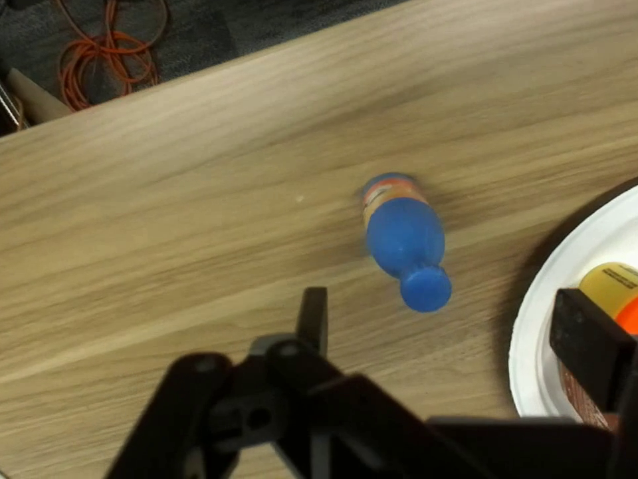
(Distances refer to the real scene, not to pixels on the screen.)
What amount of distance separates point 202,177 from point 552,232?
19.5 centimetres

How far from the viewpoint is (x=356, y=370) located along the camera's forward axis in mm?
303

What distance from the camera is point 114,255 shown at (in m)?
0.279

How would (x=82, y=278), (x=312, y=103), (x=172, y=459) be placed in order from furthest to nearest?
(x=82, y=278) → (x=312, y=103) → (x=172, y=459)

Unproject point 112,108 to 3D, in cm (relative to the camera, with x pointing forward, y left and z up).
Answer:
(25.2, 10.3, 6.6)

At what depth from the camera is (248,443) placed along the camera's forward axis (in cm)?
11.6

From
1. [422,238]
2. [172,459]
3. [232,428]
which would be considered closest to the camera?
[172,459]

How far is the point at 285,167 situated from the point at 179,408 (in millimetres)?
177

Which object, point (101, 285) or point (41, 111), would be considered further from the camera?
point (41, 111)

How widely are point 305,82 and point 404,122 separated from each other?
0.054m

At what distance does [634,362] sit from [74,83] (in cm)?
146.6

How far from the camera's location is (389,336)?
0.294 meters

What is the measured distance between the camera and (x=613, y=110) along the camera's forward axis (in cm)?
24.3

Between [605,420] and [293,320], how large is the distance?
175 mm

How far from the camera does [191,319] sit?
0.960 feet

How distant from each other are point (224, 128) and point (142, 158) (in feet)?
0.152

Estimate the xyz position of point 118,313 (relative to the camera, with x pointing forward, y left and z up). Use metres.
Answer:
(0.292, 0.116, -0.043)

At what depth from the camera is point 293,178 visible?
261 millimetres

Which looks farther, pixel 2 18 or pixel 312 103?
pixel 2 18

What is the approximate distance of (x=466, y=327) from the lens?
0.291 metres

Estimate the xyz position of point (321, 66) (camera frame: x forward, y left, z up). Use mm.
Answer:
(241, -2, 85)

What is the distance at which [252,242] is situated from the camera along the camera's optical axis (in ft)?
0.901

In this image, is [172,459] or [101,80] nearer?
[172,459]
